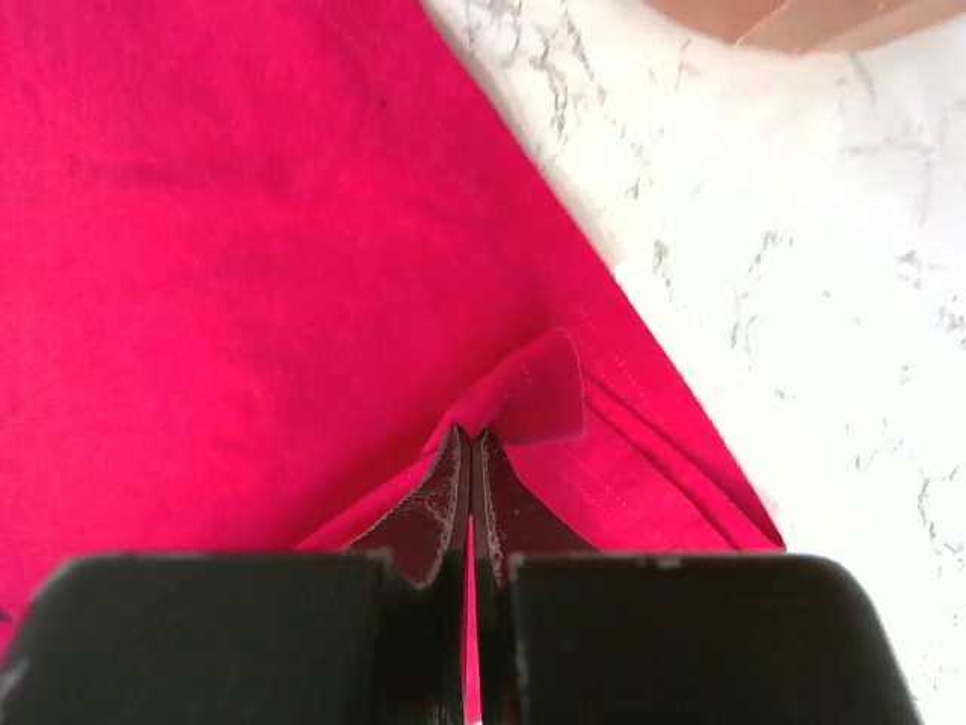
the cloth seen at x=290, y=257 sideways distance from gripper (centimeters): left: 6.0
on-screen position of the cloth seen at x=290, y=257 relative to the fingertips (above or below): above
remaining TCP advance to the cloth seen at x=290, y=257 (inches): 2.8
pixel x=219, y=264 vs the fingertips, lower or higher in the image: higher
